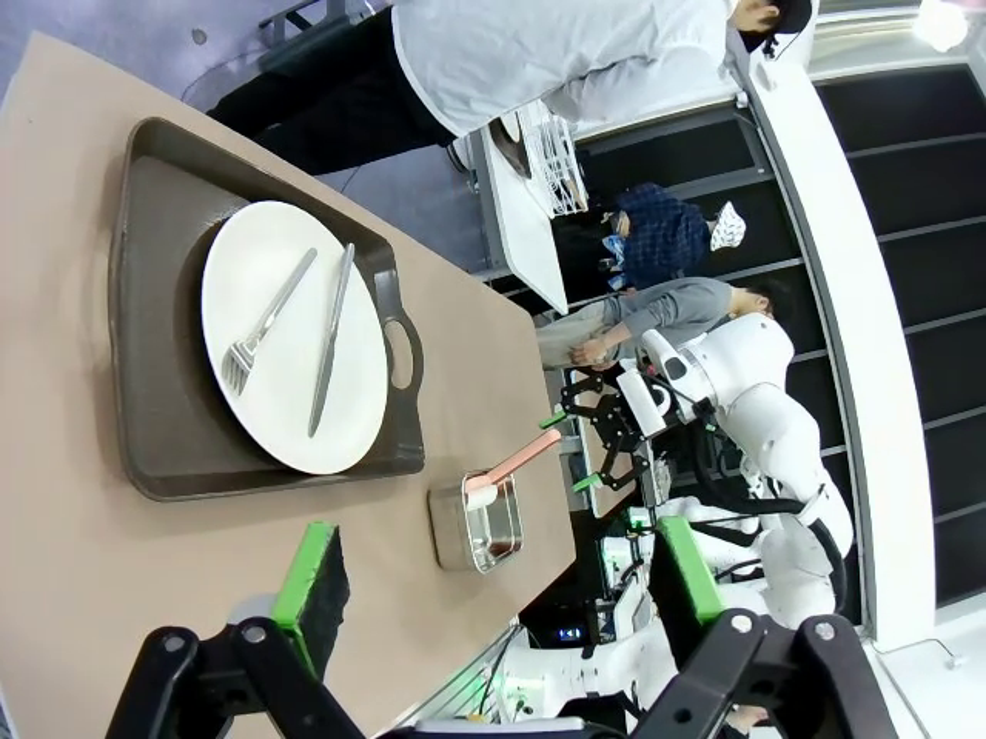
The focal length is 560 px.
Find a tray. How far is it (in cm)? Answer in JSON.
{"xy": [187, 450], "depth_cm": 35.9}
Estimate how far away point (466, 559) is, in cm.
64.0
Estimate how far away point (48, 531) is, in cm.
24.5
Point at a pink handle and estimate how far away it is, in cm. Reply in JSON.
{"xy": [552, 434], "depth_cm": 70.2}
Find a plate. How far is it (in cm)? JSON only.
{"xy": [258, 247], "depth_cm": 46.0}
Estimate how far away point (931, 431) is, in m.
3.40
